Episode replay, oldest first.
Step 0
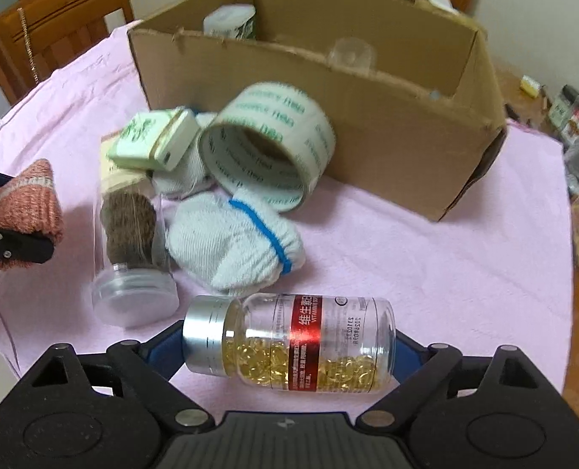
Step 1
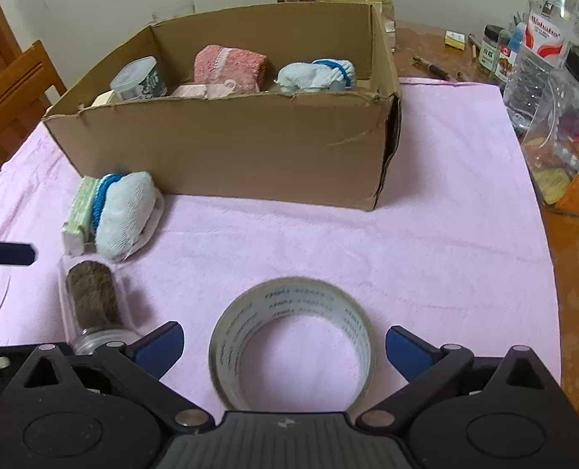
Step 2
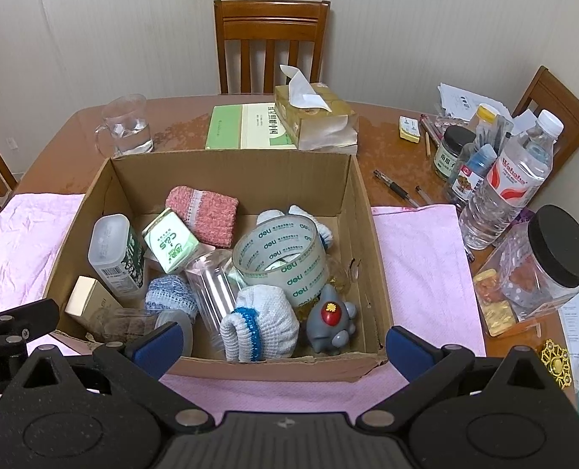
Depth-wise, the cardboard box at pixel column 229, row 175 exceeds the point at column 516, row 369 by 11 in.
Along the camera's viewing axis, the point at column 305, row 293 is 11 in out.
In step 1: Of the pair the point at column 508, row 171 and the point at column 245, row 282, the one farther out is the point at column 508, row 171.
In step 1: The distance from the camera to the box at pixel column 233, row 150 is 8 in.
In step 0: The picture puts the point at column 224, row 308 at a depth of 5 in.
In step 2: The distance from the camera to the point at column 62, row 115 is 46 in.
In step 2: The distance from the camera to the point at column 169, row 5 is 33 in.
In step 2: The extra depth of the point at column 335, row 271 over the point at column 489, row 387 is 12 in.
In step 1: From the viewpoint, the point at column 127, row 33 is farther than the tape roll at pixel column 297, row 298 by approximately 38 in.
